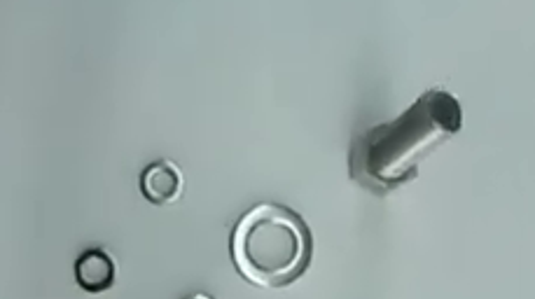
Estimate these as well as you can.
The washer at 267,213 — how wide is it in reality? roughly 36 mm
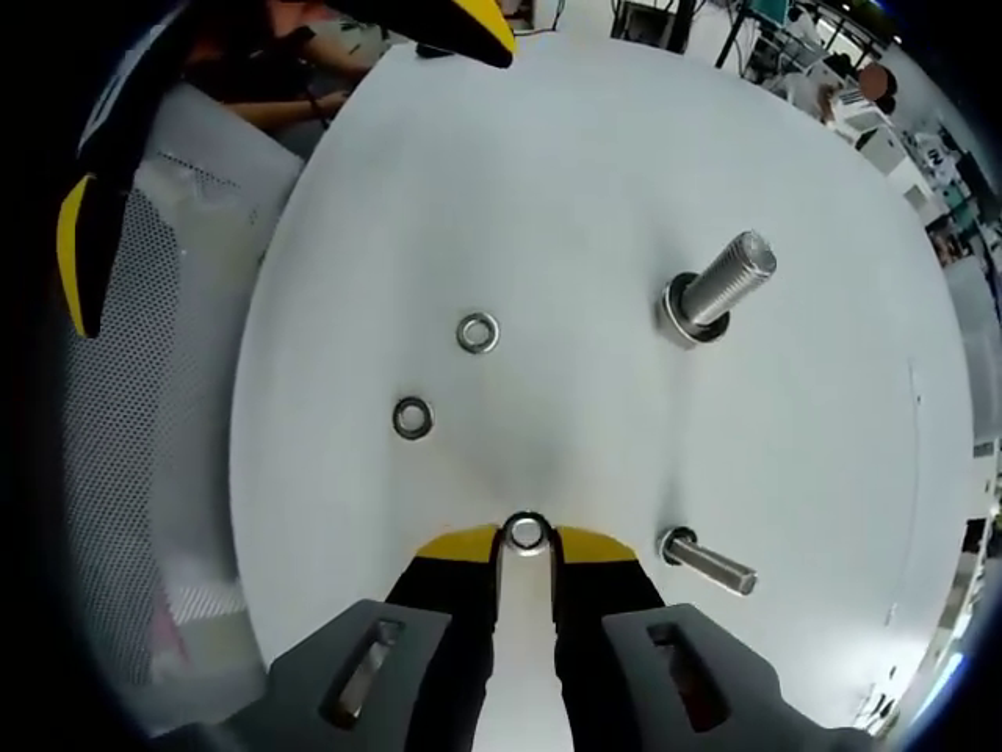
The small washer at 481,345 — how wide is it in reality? roughly 19 mm
